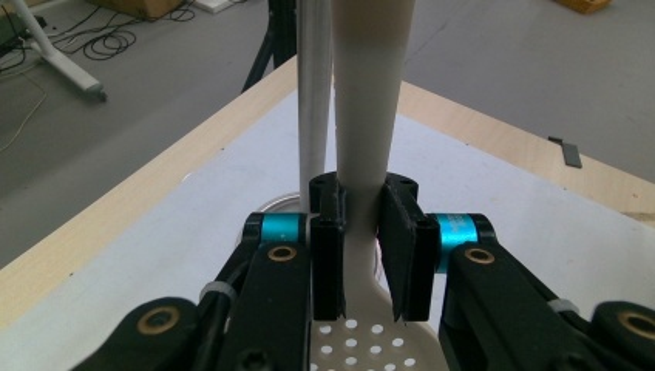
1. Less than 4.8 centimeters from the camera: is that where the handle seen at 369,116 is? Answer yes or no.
No
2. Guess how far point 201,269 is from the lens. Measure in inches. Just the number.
12.8
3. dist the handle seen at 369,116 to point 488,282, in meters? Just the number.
0.044
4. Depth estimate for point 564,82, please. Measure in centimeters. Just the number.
163.7
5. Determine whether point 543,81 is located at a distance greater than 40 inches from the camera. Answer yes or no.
Yes
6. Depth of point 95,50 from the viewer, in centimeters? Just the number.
162.8
